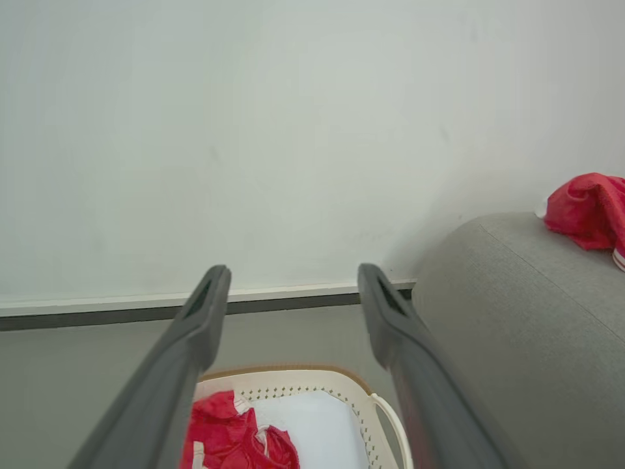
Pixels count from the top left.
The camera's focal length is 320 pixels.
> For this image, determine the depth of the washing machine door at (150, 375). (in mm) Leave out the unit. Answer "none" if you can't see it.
none
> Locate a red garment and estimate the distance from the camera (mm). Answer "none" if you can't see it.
(235, 437), 418 millimetres
